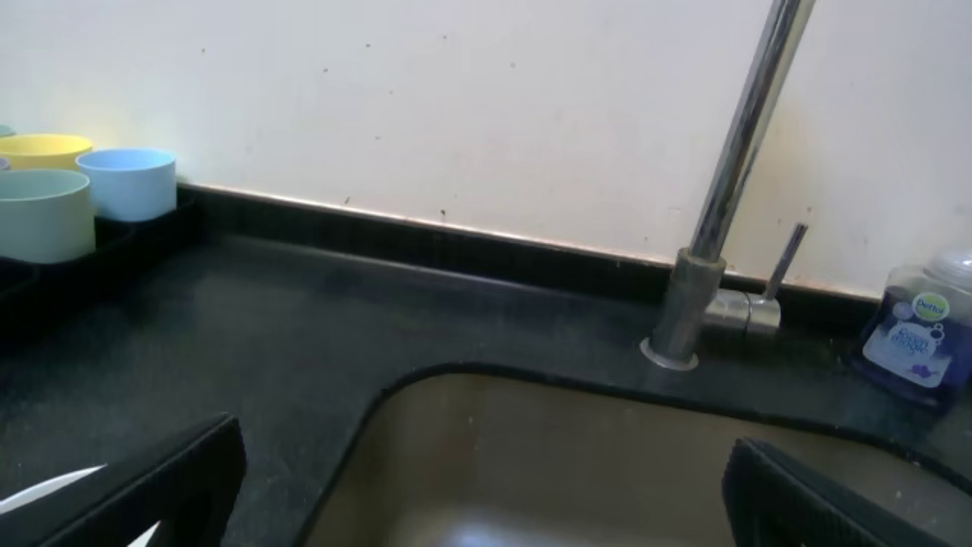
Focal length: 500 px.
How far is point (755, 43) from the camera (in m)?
0.42
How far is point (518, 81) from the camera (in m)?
0.45
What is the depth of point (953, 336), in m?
0.40
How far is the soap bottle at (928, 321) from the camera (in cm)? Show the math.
Real size ≈ 12.7 cm
Endpoints: (900, 394), (957, 251)
Size in pixels = √((957 − 900)² + (394 − 251)²) = 154 px
Depth = focal length × real size / size in pixels = 500 × 12.7 / 154 = 41.2 cm
